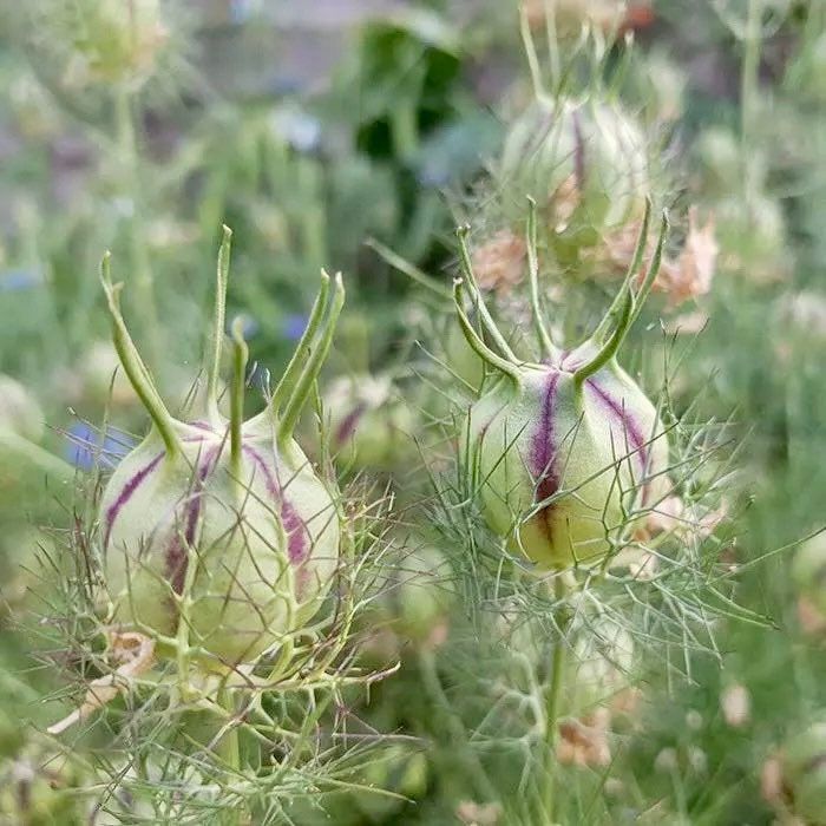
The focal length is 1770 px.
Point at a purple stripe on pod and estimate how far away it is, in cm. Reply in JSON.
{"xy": [545, 456], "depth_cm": 20.7}
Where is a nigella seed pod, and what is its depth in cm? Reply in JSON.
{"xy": [220, 506], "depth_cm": 18.8}
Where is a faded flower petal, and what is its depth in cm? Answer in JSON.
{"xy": [500, 262], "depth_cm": 26.9}
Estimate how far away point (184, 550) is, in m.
0.19
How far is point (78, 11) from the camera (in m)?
0.33
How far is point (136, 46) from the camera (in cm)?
33.3
